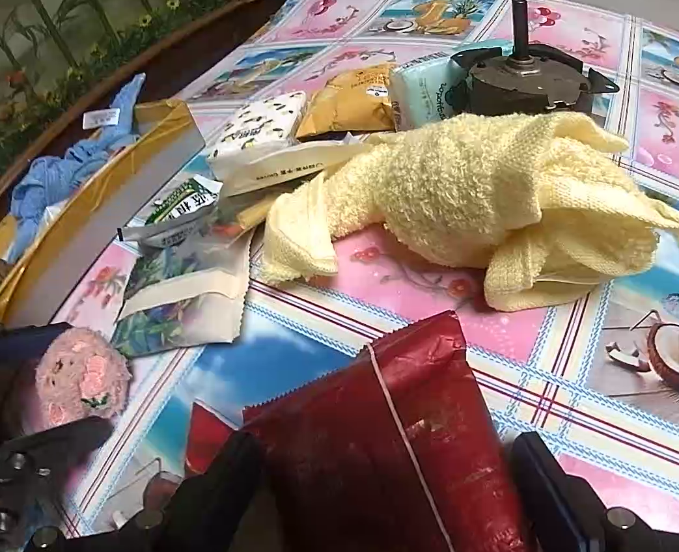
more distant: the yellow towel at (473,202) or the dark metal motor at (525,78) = the dark metal motor
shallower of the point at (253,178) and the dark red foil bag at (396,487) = the dark red foil bag at (396,487)
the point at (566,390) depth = 5 inches
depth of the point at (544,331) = 5 inches
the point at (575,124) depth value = 4 inches
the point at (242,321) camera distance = 7 inches
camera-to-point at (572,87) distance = 5 inches
